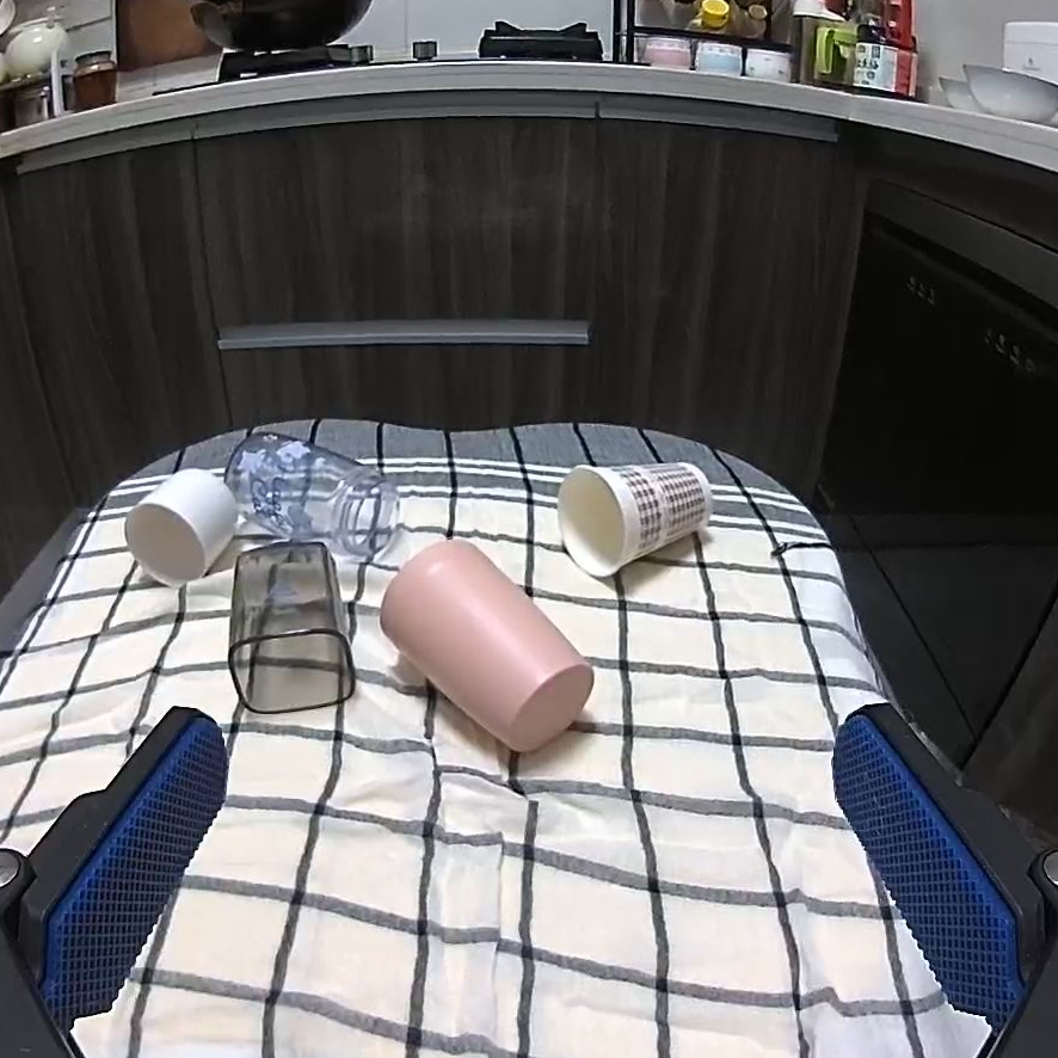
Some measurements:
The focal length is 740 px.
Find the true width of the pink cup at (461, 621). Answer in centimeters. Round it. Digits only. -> 7
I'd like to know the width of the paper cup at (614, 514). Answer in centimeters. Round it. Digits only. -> 6
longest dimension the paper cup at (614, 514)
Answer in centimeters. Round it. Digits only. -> 10
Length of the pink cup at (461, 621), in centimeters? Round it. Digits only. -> 12
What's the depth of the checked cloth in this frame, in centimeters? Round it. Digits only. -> 26
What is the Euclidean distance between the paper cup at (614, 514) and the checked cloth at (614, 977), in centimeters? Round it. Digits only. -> 29
